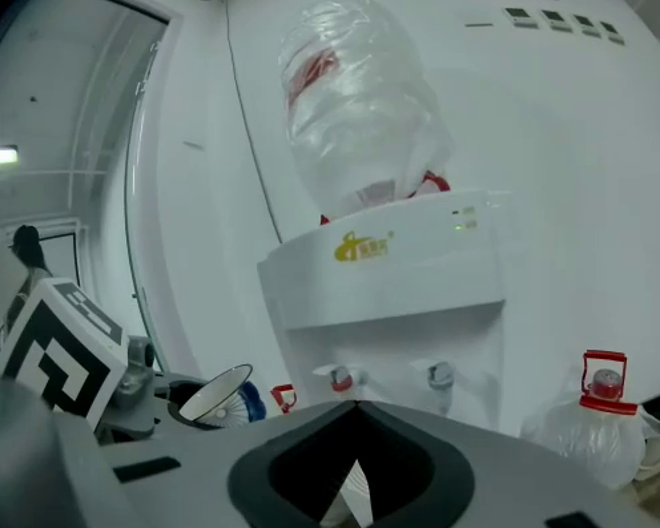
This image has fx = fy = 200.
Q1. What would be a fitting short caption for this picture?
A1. Gripper facing a white water dispenser

Q2. From the camera, how far is the point at x=441, y=375 in metres? Round it. Return JSON.
A2. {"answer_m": 0.15}

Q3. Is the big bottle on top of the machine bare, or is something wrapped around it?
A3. It is wrapped in clear plastic.

Q4. What distance separates the red tap at x=341, y=378 from the camera in metres? Round it. Return JSON.
A4. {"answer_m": 0.20}

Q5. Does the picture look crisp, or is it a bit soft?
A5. A bit soft

